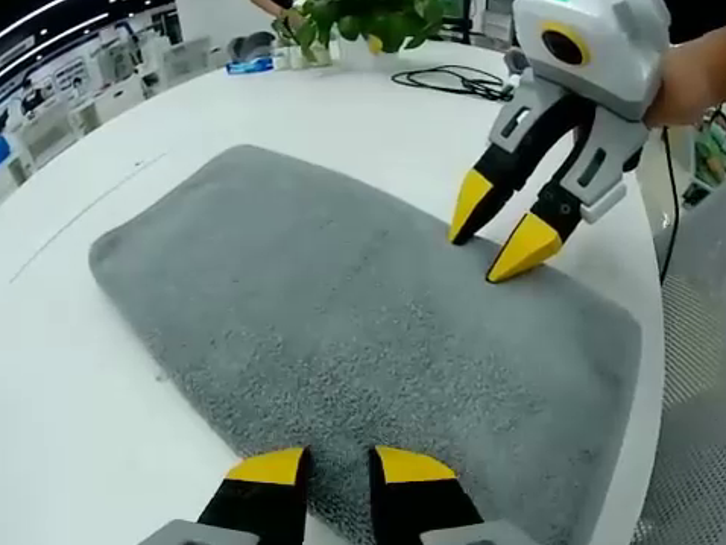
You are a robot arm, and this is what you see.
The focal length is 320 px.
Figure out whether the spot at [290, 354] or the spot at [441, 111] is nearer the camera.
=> the spot at [290, 354]
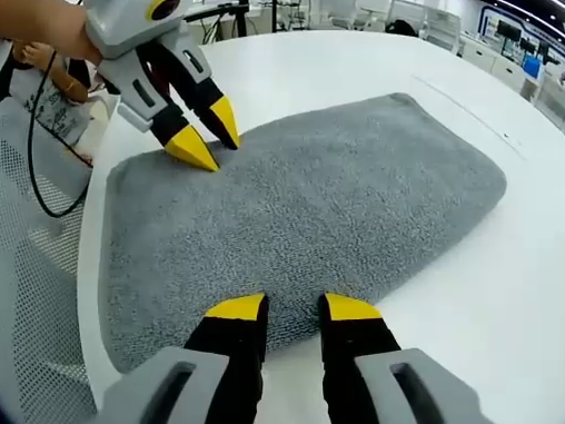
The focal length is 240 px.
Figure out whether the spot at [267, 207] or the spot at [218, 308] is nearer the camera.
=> the spot at [218, 308]
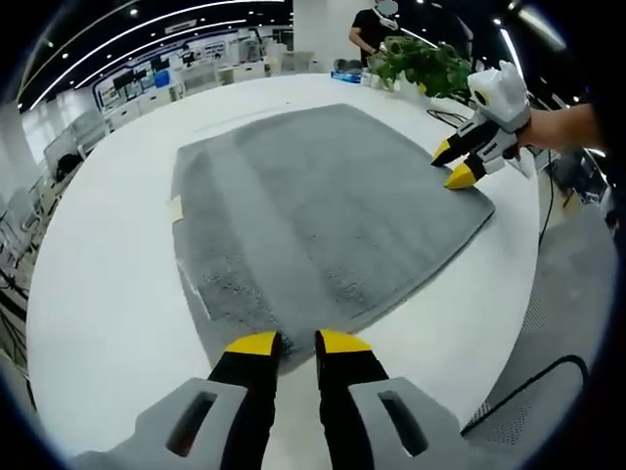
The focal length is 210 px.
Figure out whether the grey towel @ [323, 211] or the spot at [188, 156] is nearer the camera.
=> the grey towel @ [323, 211]
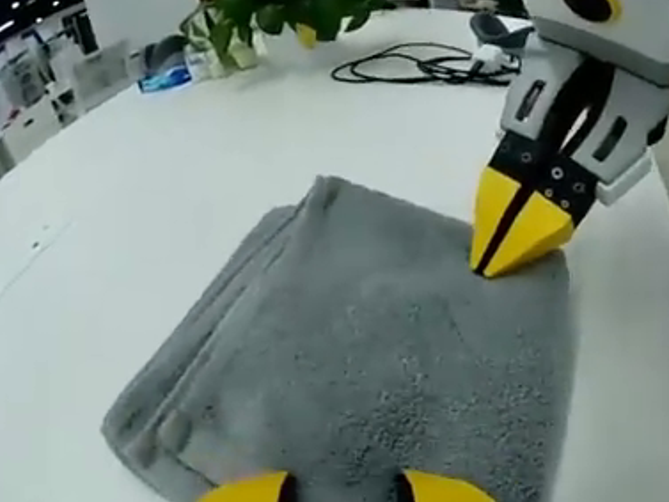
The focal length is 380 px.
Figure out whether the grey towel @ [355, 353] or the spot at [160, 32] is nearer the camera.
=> the grey towel @ [355, 353]
